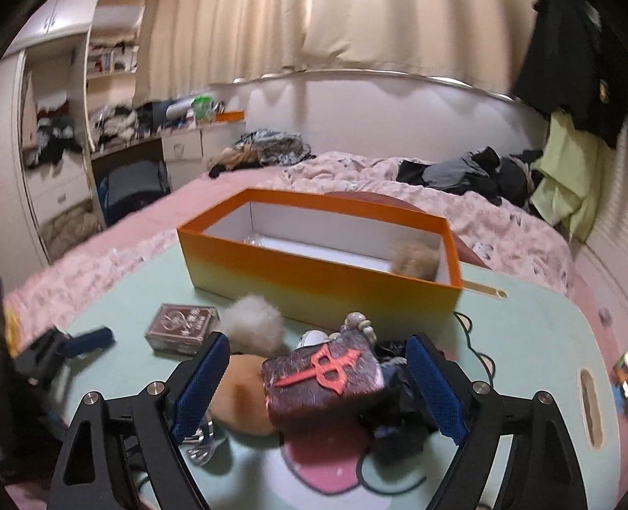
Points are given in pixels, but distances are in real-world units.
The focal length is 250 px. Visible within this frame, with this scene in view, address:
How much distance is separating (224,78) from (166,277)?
5.160 ft

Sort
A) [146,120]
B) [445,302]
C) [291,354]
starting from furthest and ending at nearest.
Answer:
[146,120] → [445,302] → [291,354]

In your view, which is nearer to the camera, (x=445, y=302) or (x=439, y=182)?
(x=445, y=302)

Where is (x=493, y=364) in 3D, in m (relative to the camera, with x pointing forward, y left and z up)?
(0.156, -0.149, -0.088)

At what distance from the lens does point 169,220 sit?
0.774 m

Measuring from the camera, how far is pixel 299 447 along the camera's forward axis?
4.52 inches

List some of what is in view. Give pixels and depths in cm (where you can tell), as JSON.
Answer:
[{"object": "red character", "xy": [322, 377], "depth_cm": 10.3}, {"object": "brown card box", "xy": [182, 327], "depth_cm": 16.6}, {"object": "tan plush", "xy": [244, 399], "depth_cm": 11.4}, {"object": "white pompom", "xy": [254, 321], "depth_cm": 15.1}, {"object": "slot handle", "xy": [588, 399]}, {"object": "tan pompom", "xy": [415, 259], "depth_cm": 22.5}]

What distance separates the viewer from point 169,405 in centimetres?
5.9

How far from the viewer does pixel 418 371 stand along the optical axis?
8.9cm

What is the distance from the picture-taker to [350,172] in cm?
78.7

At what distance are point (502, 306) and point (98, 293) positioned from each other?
2.262 ft

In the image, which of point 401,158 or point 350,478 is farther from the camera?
point 401,158

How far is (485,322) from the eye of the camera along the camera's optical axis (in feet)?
0.649

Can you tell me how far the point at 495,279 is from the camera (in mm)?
255

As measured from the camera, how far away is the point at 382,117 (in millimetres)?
1173

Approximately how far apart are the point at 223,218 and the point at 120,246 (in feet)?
2.000

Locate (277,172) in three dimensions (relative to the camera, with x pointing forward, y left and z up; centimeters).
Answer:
(124.8, 18.9, 42.6)

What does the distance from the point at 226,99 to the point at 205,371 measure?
6.026 ft
